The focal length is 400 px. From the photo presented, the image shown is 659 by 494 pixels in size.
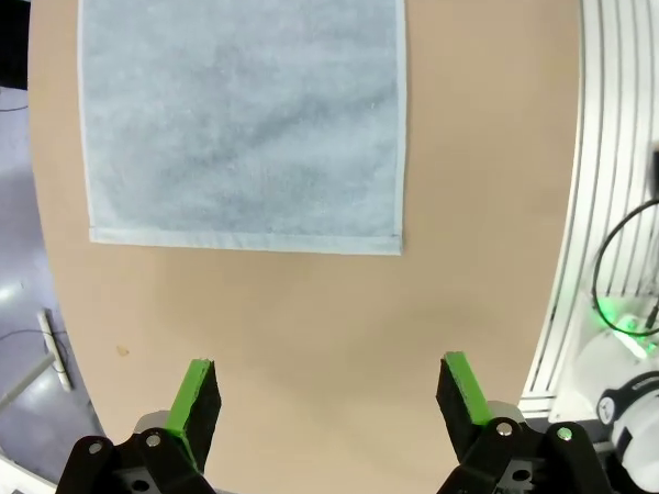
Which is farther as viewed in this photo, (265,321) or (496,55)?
(265,321)

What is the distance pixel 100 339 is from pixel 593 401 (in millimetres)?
695

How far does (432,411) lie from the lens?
424 mm

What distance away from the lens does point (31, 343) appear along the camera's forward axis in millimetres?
1762

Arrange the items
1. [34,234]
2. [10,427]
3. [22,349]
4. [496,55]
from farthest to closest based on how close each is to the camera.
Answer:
[10,427], [22,349], [34,234], [496,55]

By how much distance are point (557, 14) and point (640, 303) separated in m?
0.45

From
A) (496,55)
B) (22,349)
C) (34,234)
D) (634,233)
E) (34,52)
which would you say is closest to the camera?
(496,55)

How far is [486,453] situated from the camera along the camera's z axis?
87mm

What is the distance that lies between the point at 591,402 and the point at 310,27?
1.963 ft

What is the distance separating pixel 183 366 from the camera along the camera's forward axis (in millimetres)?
451

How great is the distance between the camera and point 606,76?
396 mm

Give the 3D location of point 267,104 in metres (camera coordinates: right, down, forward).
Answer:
(-0.055, -0.127, 0.338)

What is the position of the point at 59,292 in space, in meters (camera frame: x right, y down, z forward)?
(-0.362, 0.059, 0.448)

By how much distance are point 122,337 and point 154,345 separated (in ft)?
0.16

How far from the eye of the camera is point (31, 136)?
0.38 m

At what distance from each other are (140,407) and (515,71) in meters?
0.61

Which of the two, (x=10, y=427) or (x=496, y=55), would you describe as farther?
(x=10, y=427)

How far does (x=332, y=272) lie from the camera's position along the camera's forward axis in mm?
383

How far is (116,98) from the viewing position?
35.0cm

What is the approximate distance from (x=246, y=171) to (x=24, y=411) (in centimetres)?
292.2

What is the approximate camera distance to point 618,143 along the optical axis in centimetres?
42.3

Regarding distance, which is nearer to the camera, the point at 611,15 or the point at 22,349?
the point at 611,15

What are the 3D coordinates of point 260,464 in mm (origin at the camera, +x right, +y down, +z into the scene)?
(-96, 305, 497)
